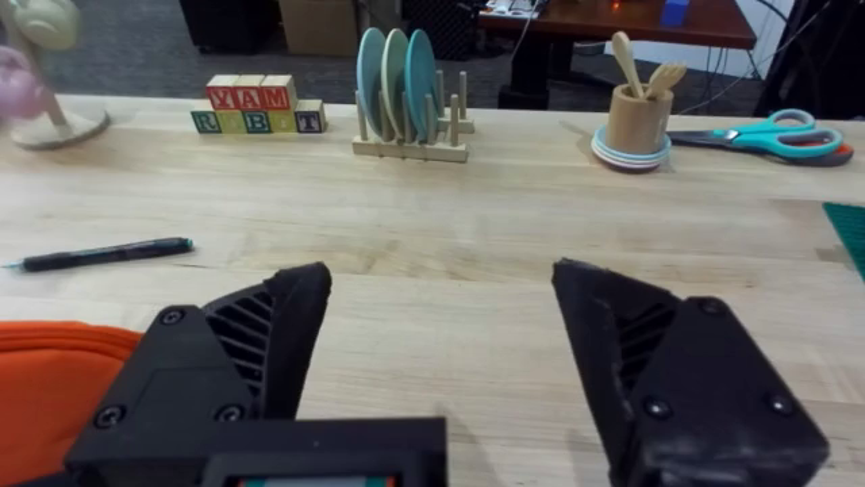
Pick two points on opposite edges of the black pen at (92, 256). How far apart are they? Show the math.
Real size ≈ 14.4 cm
Opposite edges: (13, 267), (192, 243)
Apparent size = √((192 - 13)² + (267 - 243)²) = 181 px
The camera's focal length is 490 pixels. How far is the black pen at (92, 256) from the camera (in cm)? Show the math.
Distance from the camera = focal length · real size / apparent size = 490 · 14.4 / 181 = 39.0 cm
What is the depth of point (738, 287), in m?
0.395
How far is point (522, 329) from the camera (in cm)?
36.2
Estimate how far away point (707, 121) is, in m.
0.611
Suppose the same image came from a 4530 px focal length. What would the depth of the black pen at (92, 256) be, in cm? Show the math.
Distance from the camera = focal length · real size / apparent size = 4530 · 14.4 / 181 = 360.4 cm
